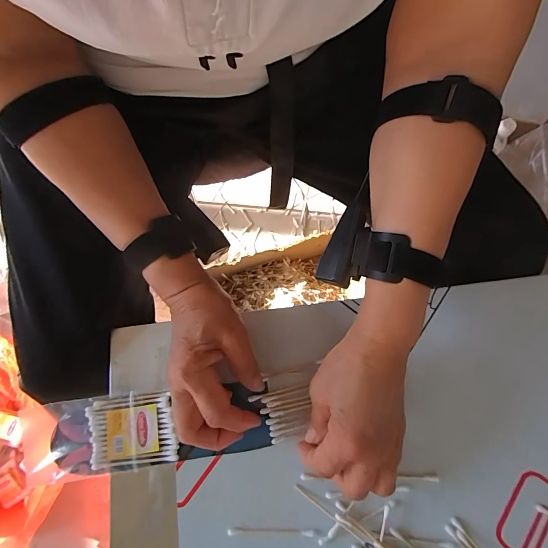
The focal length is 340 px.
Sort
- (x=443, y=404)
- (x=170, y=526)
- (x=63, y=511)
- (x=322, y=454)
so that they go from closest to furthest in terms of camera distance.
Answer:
(x=322, y=454) → (x=170, y=526) → (x=443, y=404) → (x=63, y=511)

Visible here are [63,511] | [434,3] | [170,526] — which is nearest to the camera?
[434,3]

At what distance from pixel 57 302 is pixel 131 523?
0.652 ft

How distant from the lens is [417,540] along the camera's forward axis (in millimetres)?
286

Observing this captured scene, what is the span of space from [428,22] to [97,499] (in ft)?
2.957

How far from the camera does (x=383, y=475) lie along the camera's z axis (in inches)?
10.04

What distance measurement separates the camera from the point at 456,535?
0.941ft

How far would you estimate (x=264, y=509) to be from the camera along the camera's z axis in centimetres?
28.7

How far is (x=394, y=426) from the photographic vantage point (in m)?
0.255

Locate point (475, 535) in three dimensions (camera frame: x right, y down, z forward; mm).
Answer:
(171, 222, 288)

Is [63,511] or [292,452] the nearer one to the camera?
[292,452]

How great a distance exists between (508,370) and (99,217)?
0.401 metres

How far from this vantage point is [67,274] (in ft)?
0.989

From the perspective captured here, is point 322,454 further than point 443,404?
No

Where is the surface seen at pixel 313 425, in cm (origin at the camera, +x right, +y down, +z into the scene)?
(3.3, 12.7, 28.3)

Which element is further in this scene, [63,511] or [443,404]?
[63,511]

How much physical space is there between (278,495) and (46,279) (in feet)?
0.902

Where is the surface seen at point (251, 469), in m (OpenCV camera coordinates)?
(-0.020, 0.172, 0.297)

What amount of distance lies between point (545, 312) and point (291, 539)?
0.329 m

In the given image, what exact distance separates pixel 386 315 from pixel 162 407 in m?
0.215

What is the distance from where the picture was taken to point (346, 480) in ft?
0.851

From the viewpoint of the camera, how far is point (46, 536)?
26.48 inches

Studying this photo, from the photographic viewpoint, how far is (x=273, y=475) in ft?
0.968
